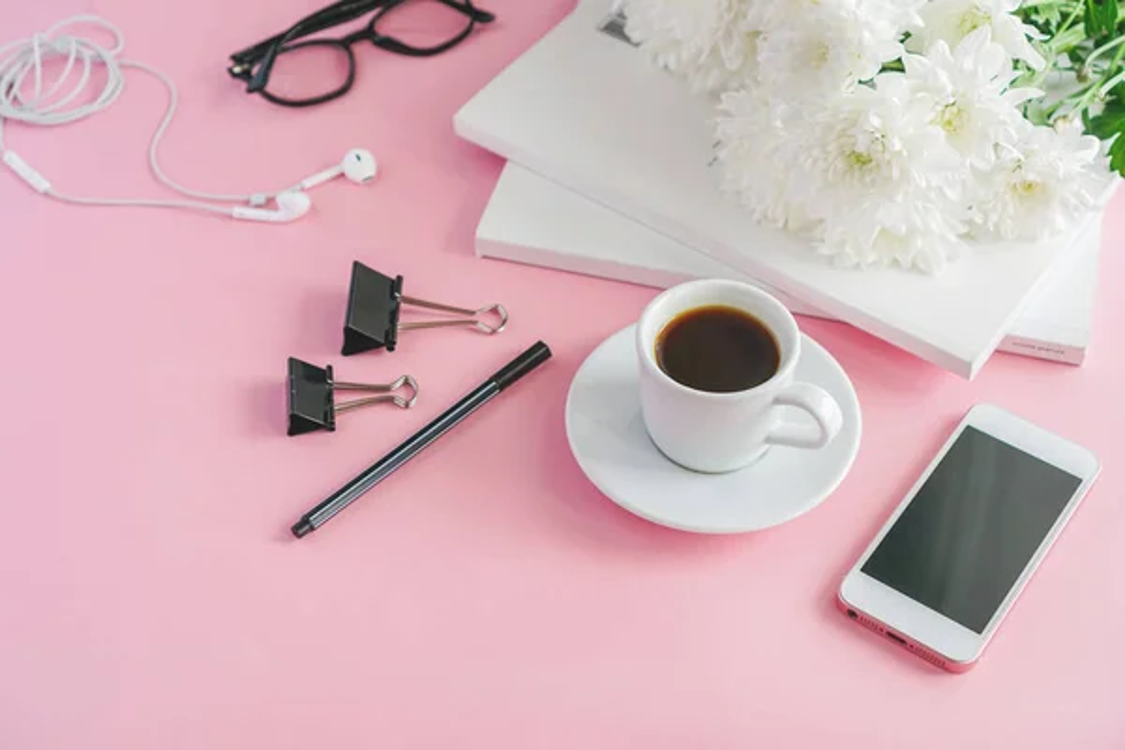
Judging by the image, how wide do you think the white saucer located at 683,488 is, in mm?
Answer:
roughly 122 mm
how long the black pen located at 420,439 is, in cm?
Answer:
That's around 14.1 cm.
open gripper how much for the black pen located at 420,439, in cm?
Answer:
Probably around 0.7 cm.
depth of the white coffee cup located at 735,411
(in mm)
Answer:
745 mm.
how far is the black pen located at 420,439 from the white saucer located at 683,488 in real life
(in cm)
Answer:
Roughly 12.1 cm.
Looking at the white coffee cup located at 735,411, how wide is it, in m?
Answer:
0.093 m wide.
